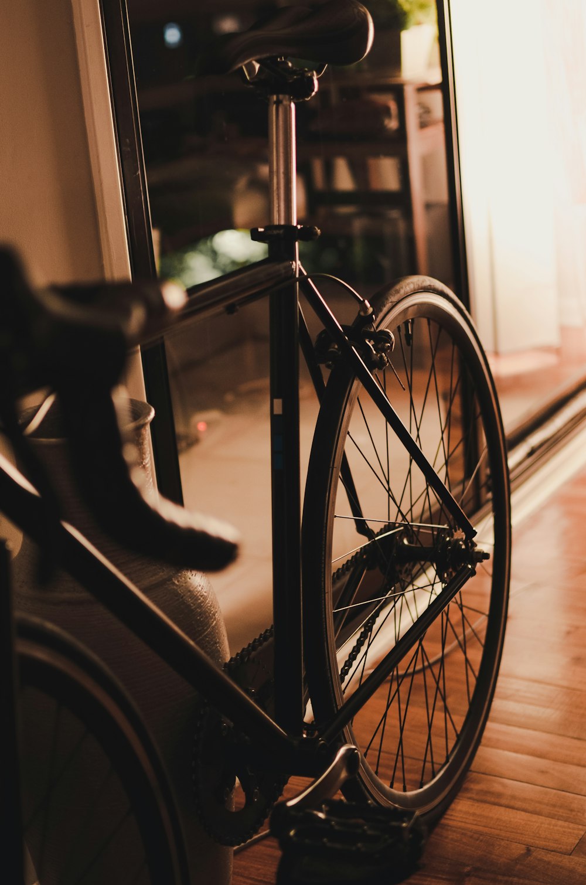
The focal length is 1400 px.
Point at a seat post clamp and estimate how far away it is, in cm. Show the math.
Pixel: (285, 232)
Endpoints: (251, 234), (320, 232)
Size in pixels = √((320 - 251)² + (234 - 232)²) = 69 px
Real size ≈ 6.7 cm
Distance = focal length × real size / size in pixels = 1400 × 6.7 / 69 = 135.9 cm
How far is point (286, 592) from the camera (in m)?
1.36
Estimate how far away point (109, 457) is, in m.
0.93
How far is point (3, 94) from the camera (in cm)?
140.1
